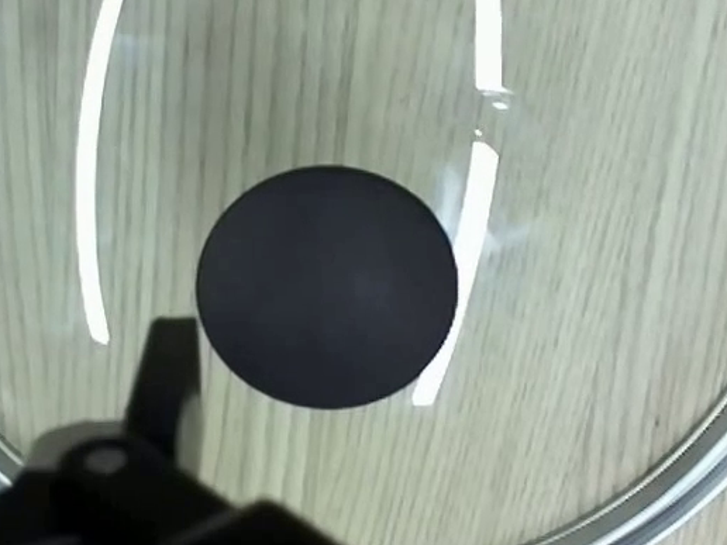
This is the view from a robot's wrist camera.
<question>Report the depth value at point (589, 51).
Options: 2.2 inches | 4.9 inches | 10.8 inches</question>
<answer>10.8 inches</answer>
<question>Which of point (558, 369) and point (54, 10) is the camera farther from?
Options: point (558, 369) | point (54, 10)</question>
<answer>point (558, 369)</answer>
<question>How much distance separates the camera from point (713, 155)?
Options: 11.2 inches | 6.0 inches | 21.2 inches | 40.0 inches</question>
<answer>11.2 inches</answer>
